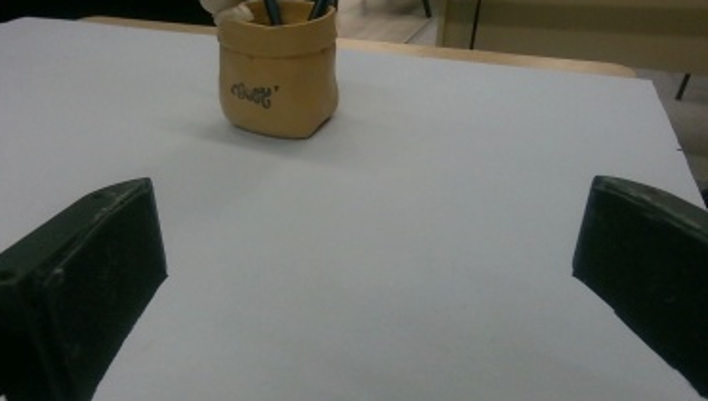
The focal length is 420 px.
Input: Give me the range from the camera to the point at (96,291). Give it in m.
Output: 0.062 m
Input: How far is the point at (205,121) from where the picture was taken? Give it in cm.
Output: 31.4 cm
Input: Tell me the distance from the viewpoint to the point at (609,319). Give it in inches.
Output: 6.4 in
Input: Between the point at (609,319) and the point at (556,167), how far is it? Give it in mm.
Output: 113 mm
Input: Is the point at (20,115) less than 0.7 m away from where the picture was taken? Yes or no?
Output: yes
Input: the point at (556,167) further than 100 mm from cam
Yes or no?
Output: yes
